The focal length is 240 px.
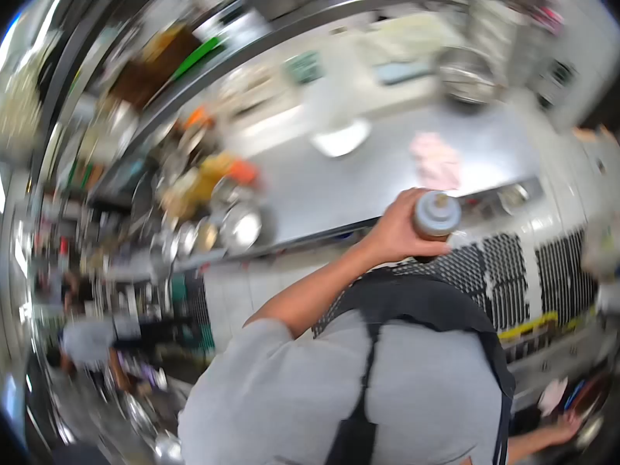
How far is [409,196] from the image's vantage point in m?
0.358

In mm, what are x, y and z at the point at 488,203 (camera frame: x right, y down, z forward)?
(948, -147, 997)

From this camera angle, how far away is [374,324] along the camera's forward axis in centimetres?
24.0

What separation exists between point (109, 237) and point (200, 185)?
1.800 metres

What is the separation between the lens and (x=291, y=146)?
809mm

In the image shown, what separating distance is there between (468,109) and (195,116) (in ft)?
3.560

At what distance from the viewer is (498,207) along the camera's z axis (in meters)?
1.028

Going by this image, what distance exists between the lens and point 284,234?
82.6cm

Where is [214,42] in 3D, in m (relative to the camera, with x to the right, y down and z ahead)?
(-0.192, -0.373, 0.329)

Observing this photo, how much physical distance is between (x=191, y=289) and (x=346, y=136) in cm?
198.3

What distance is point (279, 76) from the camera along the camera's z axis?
2.698 ft

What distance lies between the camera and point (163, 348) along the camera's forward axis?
6.130 feet

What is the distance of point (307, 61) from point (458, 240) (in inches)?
49.34

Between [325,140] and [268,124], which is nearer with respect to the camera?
[325,140]

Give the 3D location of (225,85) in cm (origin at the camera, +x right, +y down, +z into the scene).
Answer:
(-37.7, -64.6, 86.0)

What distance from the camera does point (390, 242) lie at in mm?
345

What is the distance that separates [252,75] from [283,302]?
3.040ft

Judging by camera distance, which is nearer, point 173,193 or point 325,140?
point 325,140

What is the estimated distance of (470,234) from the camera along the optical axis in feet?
3.996

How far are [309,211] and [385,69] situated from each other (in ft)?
1.888
